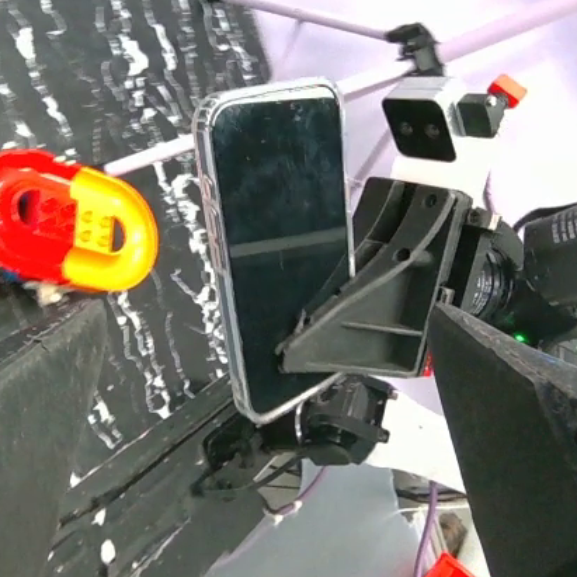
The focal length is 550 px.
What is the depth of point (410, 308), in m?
0.286
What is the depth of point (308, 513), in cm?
65.9
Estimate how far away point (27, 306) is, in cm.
42.7
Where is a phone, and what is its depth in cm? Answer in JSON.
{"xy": [270, 145], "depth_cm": 22.5}
